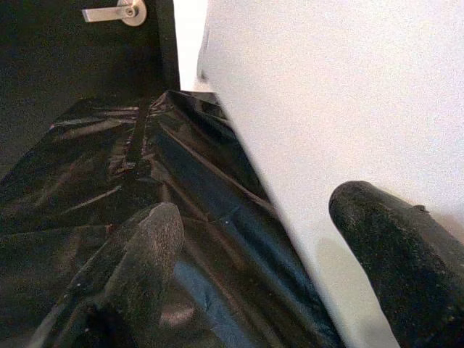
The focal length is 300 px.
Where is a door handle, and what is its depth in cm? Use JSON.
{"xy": [117, 11], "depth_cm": 62.2}
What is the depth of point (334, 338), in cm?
18.5
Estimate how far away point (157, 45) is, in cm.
68.9
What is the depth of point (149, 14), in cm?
64.9
